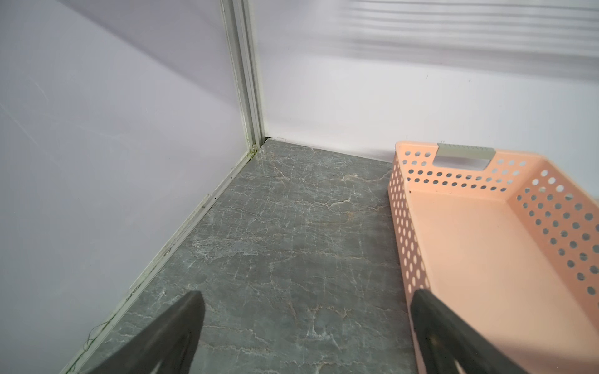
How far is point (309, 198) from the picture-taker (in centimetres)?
36.1

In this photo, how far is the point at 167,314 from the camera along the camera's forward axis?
0.248 ft

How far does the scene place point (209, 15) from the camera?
0.332 m

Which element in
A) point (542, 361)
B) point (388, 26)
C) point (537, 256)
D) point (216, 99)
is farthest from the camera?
point (216, 99)

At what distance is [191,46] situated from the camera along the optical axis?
30.9cm

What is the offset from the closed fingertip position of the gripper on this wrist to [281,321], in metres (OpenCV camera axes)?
(-0.024, 0.090, 0.138)

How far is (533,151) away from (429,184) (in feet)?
0.656

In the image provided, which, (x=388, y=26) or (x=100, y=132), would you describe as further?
(x=388, y=26)

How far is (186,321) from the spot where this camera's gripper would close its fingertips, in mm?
47

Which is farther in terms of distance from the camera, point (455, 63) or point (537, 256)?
point (455, 63)

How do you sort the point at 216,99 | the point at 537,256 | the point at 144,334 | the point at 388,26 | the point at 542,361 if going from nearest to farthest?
the point at 144,334 → the point at 542,361 → the point at 537,256 → the point at 388,26 → the point at 216,99

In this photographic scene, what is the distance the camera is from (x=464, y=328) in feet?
0.230

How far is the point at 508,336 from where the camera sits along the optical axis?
0.216 meters

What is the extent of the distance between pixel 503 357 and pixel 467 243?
291 mm

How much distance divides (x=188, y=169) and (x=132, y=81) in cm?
14.1

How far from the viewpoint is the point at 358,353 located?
211mm

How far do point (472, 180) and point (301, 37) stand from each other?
368 millimetres

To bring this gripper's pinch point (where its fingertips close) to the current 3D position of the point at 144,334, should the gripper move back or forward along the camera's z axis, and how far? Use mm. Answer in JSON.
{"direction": "back", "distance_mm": 27}

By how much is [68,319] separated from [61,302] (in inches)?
0.92

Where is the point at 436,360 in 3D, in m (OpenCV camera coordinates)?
(0.050, 0.063, 0.080)

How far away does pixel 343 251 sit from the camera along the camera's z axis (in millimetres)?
291

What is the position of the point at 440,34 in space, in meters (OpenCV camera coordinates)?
(0.210, -0.214, 0.321)

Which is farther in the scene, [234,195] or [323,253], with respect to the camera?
[234,195]

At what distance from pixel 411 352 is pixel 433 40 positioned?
0.397 meters

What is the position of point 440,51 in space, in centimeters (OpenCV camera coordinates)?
(21.6, -19.6, 33.3)

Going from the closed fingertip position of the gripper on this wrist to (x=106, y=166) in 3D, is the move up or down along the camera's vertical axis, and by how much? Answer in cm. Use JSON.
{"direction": "up", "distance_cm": 6.9}

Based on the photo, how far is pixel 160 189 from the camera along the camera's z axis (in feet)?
1.015
